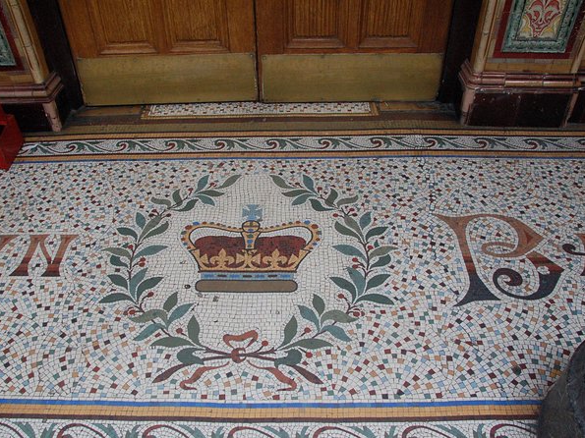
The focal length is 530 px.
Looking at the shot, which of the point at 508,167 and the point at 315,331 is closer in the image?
the point at 315,331

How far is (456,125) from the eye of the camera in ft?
9.19

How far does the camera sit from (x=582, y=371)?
4.36ft

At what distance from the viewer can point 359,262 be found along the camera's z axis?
2.05 metres

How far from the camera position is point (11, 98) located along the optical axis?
8.81ft

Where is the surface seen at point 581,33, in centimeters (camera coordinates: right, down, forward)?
(134, -86, 248)

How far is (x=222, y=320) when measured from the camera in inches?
72.7

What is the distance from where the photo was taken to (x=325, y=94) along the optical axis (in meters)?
3.01

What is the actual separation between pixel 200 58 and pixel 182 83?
0.19 meters

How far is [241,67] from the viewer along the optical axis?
2.92m

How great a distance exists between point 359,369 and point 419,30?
188 cm

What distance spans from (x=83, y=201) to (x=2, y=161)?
0.52 m

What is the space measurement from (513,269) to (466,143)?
2.84 feet

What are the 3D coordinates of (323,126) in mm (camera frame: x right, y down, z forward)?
(166, -490, 2820)

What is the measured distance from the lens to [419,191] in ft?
7.79

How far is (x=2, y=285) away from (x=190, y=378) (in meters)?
0.85

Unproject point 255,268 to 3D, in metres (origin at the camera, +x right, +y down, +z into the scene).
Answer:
(-0.14, 0.19, 2.04)

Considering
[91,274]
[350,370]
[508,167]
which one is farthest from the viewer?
[508,167]

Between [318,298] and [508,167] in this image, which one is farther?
[508,167]

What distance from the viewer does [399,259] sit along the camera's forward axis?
6.76 ft

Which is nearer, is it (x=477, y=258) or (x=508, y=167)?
(x=477, y=258)

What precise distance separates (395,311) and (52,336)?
1176mm

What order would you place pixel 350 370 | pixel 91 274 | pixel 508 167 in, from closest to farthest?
pixel 350 370
pixel 91 274
pixel 508 167
